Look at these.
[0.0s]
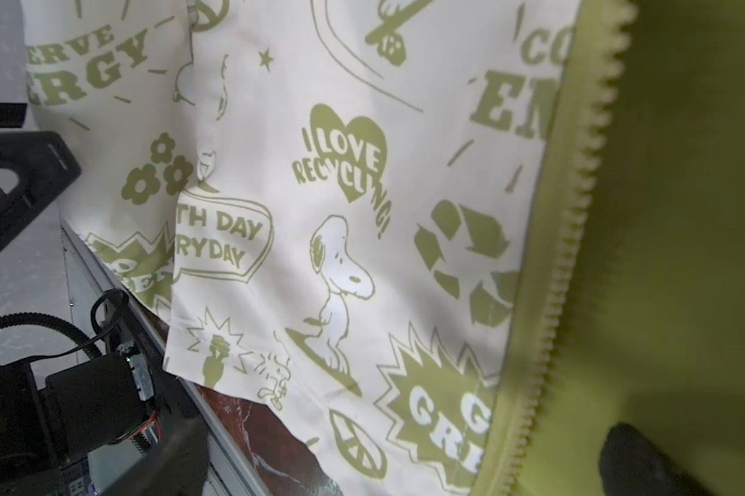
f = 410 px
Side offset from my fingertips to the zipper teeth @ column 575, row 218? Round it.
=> right: 0.03 metres
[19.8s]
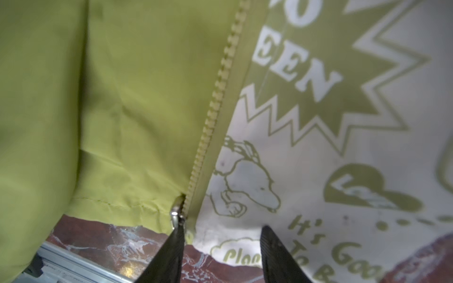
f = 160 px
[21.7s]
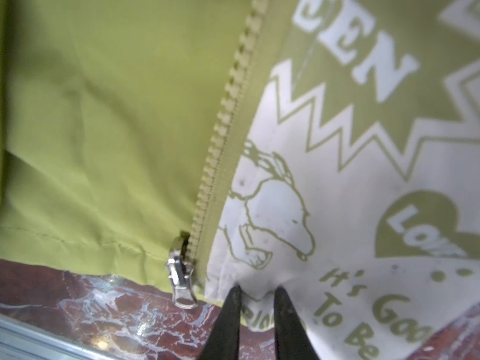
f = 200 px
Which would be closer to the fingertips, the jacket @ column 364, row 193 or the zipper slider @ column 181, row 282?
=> the zipper slider
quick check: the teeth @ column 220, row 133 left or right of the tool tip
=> left
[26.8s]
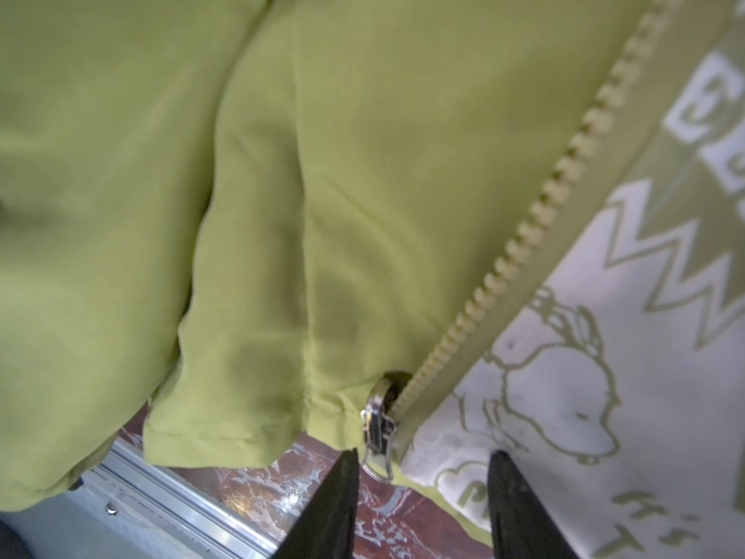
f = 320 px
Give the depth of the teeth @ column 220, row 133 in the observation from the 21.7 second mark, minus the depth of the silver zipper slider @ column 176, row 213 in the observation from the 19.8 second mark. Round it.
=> -0.03 metres
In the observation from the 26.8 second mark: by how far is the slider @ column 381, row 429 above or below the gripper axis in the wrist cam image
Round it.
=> up: 0.01 metres
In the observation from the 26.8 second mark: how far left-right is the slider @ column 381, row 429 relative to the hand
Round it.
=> left: 0.01 metres
